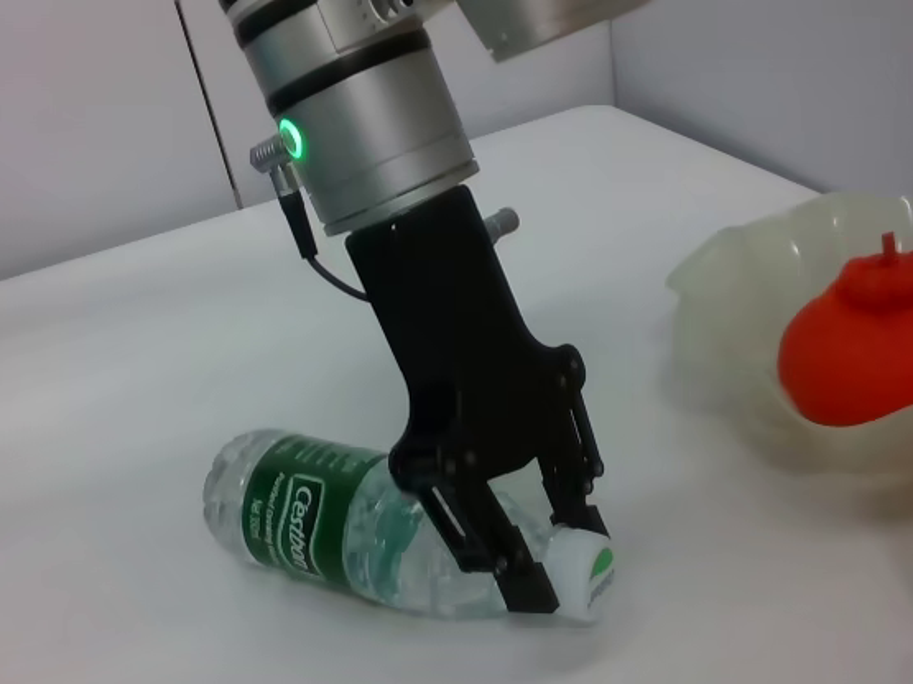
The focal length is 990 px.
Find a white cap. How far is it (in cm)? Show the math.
Position in the image: (586, 579)
Endpoints: (560, 616), (589, 532)
Apparent size = sqrt((589 - 560)^2 + (616 - 532)^2) = 89 px
Real size: about 3.3 cm
Distance = focal length * real size / apparent size = 990 * 3.3 / 89 = 36.7 cm
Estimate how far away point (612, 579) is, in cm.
41.0
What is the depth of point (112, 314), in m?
0.73
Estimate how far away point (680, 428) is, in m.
0.49
